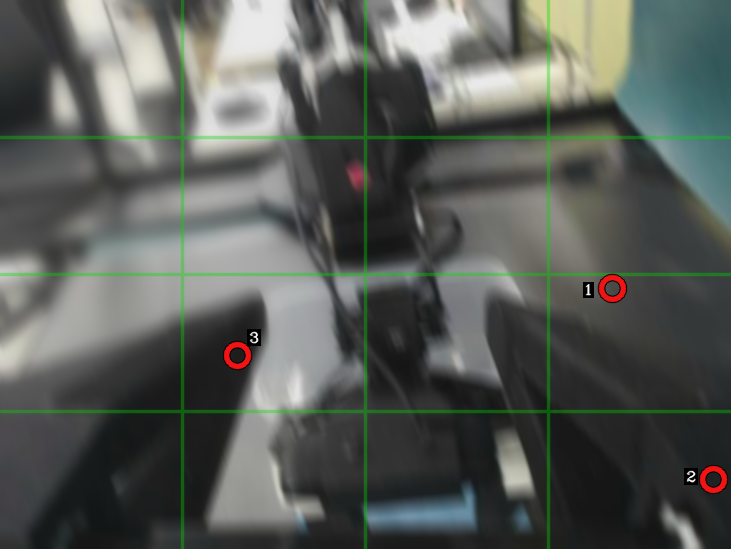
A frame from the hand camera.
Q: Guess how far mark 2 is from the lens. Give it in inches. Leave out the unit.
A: 3.1
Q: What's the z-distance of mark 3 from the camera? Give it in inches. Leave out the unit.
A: 5.4
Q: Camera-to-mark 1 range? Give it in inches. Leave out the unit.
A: 26.1
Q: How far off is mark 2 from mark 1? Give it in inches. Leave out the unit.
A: 24.2
